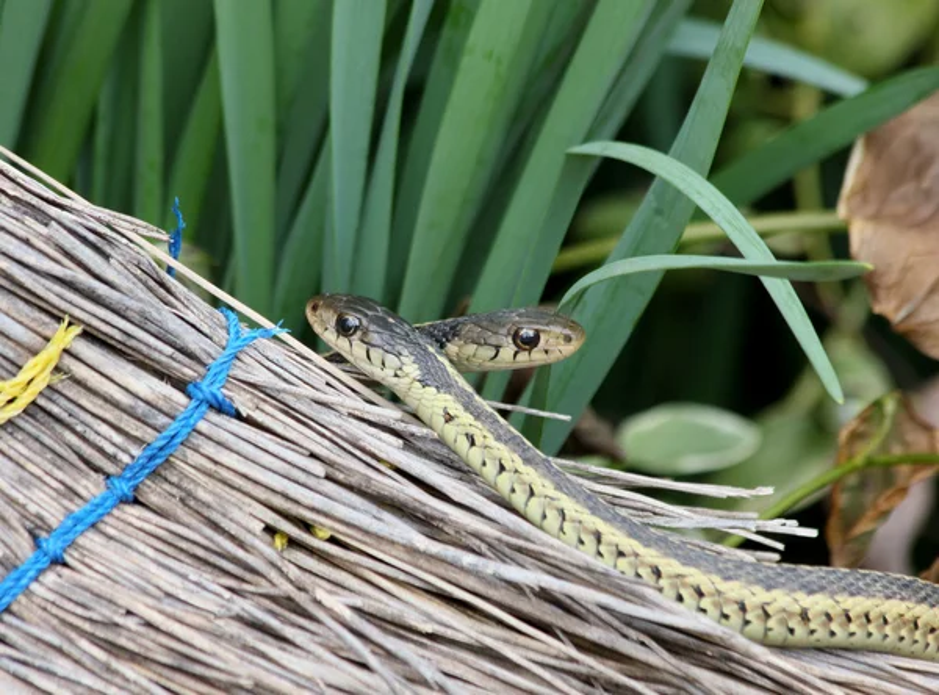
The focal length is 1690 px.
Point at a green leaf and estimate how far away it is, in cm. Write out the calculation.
Location: (717, 265)
Endpoints: (564, 296), (870, 268)
Size in the image = sqrt((870 - 564)^2 + (296 - 268)^2) = 307 px
Real size: about 5.8 cm
Depth = focal length * real size / size in the image = 1690 * 5.8 / 307 = 31.9 cm
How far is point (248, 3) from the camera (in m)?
0.381
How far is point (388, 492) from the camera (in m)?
0.339
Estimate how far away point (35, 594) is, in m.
0.326
